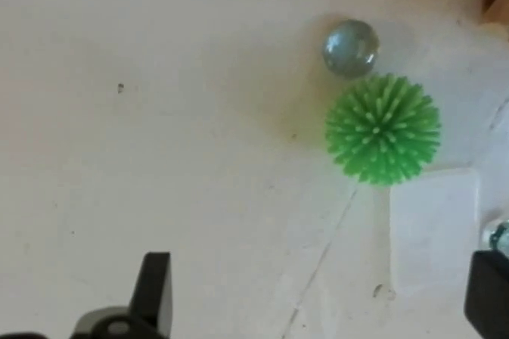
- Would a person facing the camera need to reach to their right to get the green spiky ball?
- no
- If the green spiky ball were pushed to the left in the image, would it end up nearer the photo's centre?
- yes
